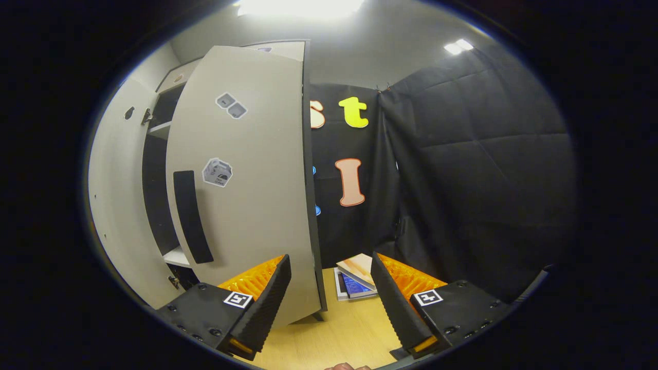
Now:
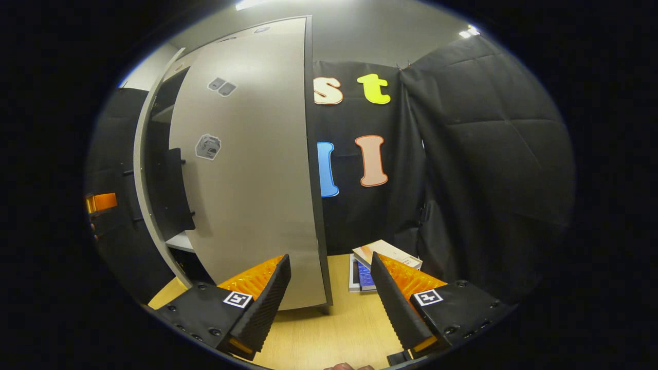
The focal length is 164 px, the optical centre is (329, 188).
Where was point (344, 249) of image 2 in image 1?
[328, 263]
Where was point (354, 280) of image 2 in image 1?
[342, 290]
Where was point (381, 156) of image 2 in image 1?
[359, 178]
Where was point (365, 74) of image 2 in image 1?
[347, 97]
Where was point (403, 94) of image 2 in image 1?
[380, 117]
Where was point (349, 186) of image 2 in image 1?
[329, 207]
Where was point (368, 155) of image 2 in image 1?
[347, 177]
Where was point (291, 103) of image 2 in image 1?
[293, 137]
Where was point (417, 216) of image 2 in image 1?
[393, 230]
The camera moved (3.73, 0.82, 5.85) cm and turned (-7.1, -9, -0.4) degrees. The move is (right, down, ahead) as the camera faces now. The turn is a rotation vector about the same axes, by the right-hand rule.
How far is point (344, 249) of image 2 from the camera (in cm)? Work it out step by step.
In image 1: (328, 263)
Lens distortion: too large to triangulate
Depth by eye ~ 83.5 cm
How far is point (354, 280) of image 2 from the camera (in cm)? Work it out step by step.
In image 1: (342, 290)
Lens distortion: too large to triangulate
Depth by eye ~ 53.6 cm
